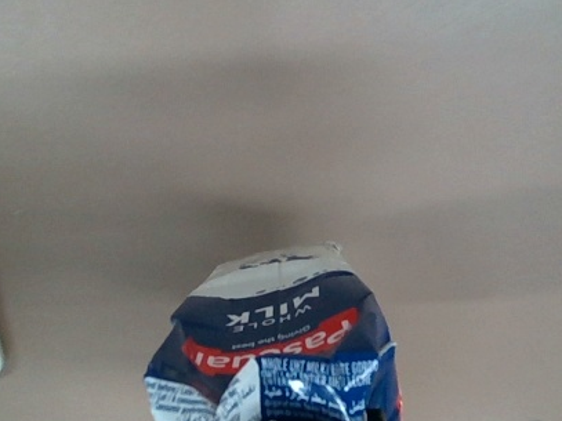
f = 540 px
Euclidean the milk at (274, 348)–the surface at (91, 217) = 35cm
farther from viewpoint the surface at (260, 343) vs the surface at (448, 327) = The surface at (448, 327)
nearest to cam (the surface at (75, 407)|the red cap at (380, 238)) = Not found
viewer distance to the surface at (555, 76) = 36cm
